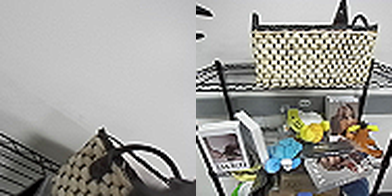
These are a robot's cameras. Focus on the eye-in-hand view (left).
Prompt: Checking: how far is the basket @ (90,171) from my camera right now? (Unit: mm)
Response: 307 mm.

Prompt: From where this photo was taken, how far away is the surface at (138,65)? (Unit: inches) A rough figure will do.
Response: 22 in.

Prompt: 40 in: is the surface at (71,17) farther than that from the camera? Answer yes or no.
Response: No.

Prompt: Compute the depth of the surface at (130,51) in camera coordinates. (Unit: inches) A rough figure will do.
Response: 21 in.

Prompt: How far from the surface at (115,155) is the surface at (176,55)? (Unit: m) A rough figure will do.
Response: 0.43 m.

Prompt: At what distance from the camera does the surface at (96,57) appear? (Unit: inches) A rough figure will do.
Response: 20 in.

